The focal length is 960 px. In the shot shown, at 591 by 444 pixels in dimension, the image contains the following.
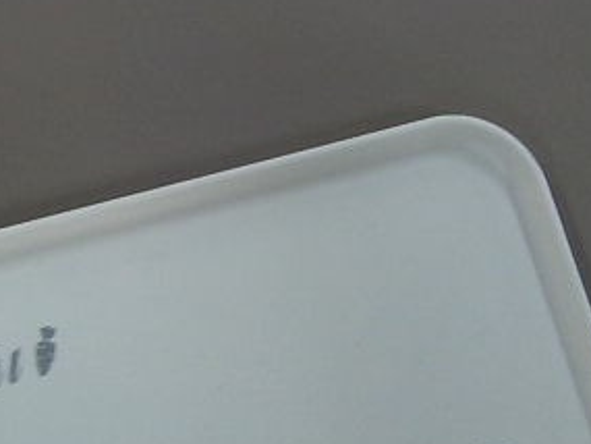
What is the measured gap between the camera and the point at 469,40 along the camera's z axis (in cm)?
42.8

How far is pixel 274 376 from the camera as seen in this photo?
394 millimetres

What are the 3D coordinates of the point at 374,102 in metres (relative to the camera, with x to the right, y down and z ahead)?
(0.034, -0.051, 0.418)

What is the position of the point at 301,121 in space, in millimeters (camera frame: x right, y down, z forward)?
(3, -43, 413)

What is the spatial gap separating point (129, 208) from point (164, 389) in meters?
0.073

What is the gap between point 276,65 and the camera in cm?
41.3

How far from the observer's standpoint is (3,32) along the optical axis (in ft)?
1.289

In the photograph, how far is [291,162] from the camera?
402 millimetres

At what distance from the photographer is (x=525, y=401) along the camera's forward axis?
405mm

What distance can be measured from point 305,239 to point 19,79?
137 millimetres

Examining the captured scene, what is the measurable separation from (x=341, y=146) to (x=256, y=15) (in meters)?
0.069

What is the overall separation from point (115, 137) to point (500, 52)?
17.2cm

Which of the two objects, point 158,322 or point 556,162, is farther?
point 556,162

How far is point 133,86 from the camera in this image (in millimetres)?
401

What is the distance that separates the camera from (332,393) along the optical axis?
39.7cm

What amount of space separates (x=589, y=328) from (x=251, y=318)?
0.450 ft

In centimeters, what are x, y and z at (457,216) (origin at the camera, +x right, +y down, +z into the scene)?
(6.7, -0.3, 41.3)

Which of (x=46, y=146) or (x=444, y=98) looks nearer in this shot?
(x=46, y=146)

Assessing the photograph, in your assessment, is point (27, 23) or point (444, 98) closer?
point (27, 23)

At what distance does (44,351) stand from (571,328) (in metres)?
0.213

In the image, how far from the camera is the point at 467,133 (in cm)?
41.5
